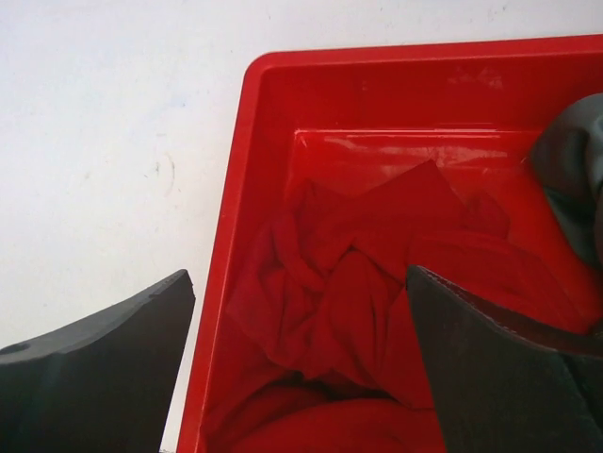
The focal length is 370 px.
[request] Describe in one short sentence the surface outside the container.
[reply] It is a plain white surface with a few faint marks.
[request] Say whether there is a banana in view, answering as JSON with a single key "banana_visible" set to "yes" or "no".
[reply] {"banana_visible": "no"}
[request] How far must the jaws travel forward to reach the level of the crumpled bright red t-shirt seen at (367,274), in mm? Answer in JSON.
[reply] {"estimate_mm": 43}
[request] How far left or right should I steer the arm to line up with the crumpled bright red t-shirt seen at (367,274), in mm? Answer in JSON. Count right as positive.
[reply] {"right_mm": 42}
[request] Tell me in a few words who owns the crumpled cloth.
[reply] Can't tell from the photo.
